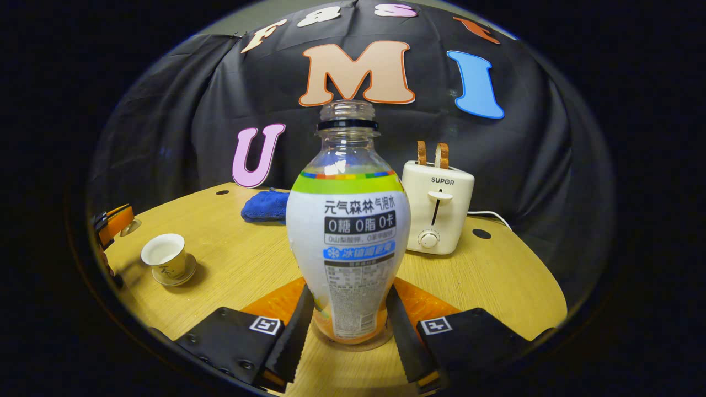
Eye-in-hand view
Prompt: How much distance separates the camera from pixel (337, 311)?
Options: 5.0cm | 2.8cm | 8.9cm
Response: 8.9cm

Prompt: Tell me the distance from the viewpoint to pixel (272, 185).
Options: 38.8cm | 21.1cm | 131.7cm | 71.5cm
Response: 71.5cm

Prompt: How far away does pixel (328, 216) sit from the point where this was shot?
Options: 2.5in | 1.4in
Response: 2.5in

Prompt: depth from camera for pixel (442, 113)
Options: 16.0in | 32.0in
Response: 16.0in

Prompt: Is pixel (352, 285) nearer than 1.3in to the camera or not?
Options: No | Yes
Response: No

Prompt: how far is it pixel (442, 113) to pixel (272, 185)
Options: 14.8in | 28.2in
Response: 28.2in

